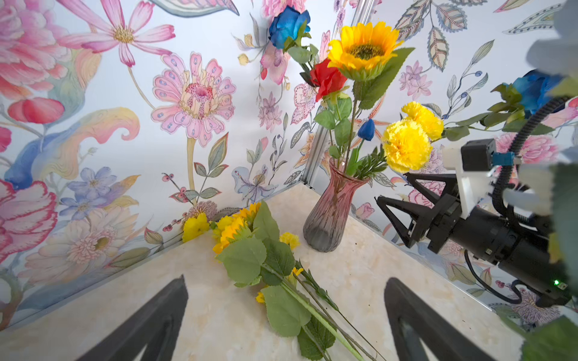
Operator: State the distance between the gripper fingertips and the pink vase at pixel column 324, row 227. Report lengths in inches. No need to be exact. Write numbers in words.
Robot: Seventeen inches
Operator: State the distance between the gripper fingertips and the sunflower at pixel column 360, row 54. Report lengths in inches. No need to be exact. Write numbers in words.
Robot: Eleven inches
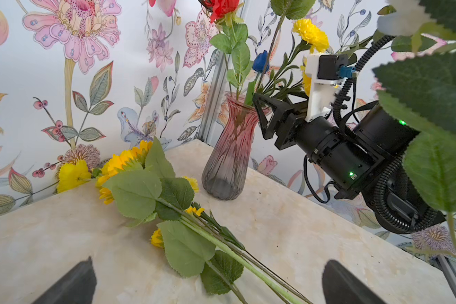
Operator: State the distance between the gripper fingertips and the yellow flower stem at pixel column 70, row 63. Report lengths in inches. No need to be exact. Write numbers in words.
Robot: Sixteen inches
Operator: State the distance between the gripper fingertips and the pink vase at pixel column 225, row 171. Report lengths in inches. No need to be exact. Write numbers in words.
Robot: Seventeen inches
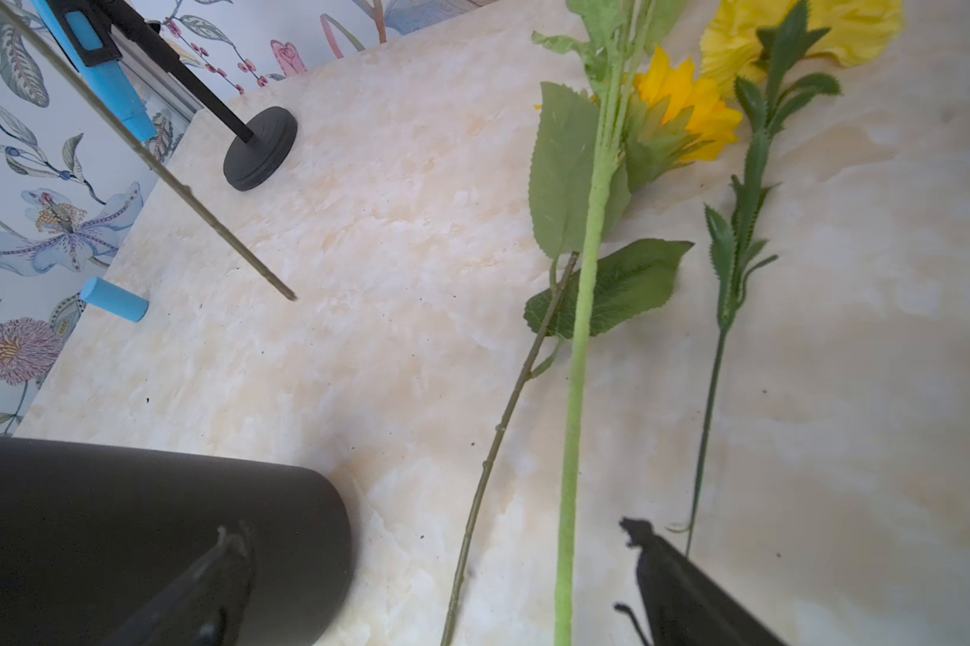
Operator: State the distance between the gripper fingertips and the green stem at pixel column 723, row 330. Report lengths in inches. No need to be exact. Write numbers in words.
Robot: Six inches
